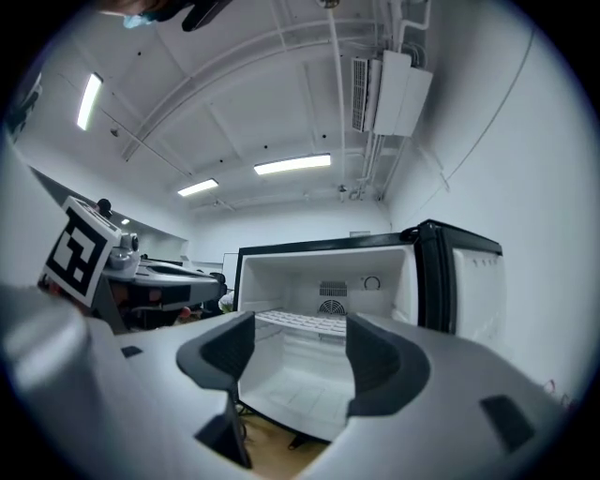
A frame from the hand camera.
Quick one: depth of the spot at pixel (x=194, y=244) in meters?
3.937
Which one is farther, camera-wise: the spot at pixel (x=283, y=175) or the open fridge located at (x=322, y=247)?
spot at pixel (x=283, y=175)
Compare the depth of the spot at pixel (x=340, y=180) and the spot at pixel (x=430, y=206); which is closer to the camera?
spot at pixel (x=430, y=206)
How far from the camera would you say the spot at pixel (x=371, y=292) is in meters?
0.377
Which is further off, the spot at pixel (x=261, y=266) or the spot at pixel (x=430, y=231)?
spot at pixel (x=261, y=266)
